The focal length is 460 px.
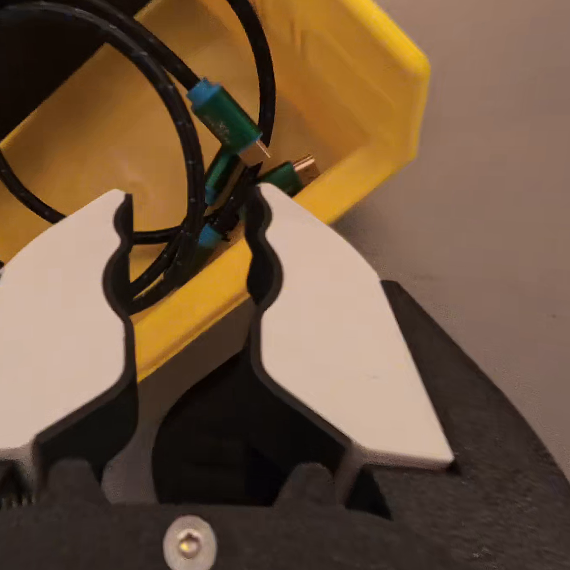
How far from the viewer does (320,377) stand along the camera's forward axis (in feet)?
0.26

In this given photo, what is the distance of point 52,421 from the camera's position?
0.208 ft

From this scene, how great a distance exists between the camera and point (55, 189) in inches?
8.93

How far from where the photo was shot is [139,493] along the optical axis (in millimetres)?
239

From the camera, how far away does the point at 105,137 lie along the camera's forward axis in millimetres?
222

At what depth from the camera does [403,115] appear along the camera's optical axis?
141mm

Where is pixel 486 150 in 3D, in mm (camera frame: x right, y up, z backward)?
(86, 62, -218)

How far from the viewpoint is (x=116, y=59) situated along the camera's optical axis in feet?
0.72

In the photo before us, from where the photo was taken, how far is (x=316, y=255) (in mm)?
103

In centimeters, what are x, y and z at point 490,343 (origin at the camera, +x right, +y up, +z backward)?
(8.4, -2.2, -22.4)

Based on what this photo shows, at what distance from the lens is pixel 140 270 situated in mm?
227
